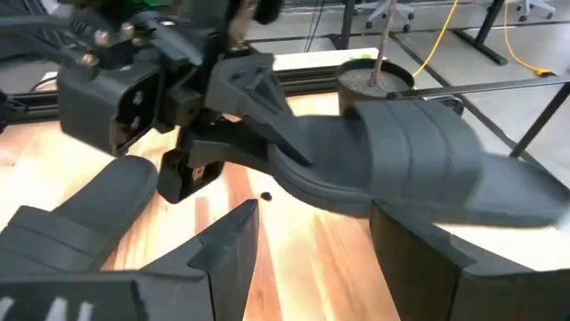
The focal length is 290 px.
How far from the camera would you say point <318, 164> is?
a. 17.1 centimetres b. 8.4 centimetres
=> a
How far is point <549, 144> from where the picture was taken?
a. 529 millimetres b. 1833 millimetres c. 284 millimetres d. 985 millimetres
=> b
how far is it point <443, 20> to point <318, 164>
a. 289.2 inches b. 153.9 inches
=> b
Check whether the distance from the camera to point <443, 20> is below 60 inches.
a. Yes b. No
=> b
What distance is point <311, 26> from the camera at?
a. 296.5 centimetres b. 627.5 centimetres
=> a
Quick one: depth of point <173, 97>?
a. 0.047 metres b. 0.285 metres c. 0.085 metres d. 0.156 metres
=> d
